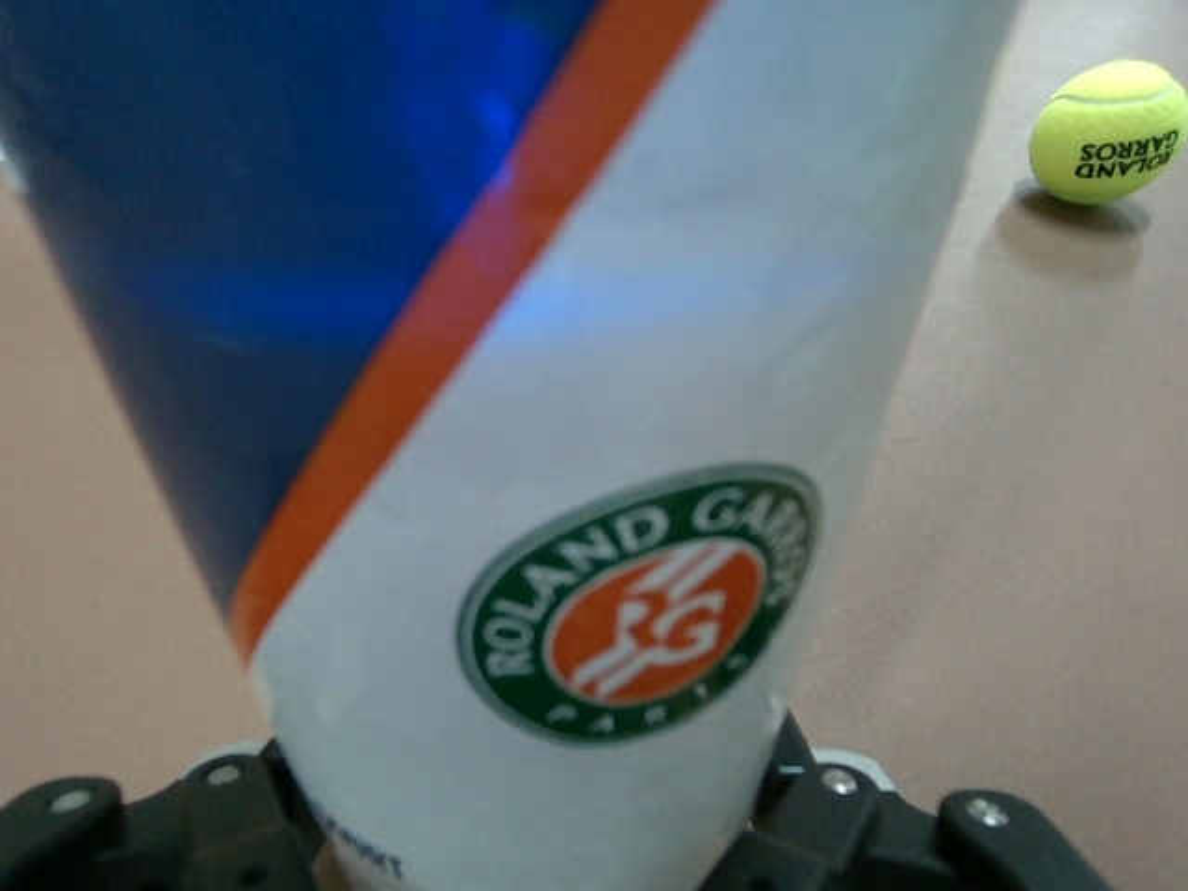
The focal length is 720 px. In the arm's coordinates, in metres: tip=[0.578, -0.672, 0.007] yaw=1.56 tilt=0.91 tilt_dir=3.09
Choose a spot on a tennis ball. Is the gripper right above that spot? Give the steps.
Tennis ball: at (1110, 129)
Going straight down, the gripper lands at: (554, 741)
Gap right in the picture: about 0.258 m
Gap up in the picture: about 0.281 m
Picture right, in the arm's axes = (cos(yaw), sin(yaw)) = (cos(1.56), sin(1.56)) = (0.011, 1.000)
Picture up, in the arm's axes = (-sin(yaw), cos(yaw)) = (-1.000, 0.011)
Move = gap right * picture right + gap up * picture up = 0.258 * (0.011, 1.000) + 0.281 * (-1.000, 0.011) = (-0.278, 0.261) m
New position = tip + move = (0.578, -0.672) + (-0.278, 0.261) = (0.300, -0.411) m
Distance to move = sqrt((-0.278)^2 + 0.261^2) = 0.381 m
Lined up (within 0.02 m)? 0.381 >= 0.02, so no
